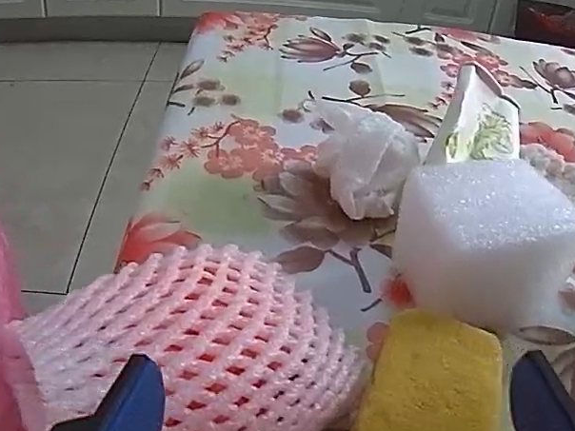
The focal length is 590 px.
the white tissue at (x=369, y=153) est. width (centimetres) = 5.6
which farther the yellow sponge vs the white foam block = white foam block
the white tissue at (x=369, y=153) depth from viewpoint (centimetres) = 28.9
